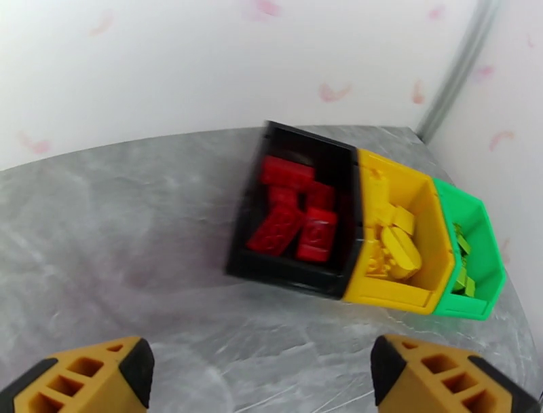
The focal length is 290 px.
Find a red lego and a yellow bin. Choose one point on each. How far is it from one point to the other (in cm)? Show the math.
Red lego: at (315, 244), depth ≈ 29.6 cm
Yellow bin: at (411, 189), depth ≈ 35.6 cm
Offset in the image plane ≈ 16.4 cm
Depth offset = 35.6 - 29.6 = 6.0 cm
Straight-line distance = √(offset in the image plane² + depth offset²) = √(16.4² + 6.0²) = 17.5 cm
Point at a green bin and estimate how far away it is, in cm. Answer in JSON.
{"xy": [462, 208], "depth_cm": 35.8}
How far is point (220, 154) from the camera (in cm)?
39.5
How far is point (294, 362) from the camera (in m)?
0.247
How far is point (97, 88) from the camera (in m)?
0.296
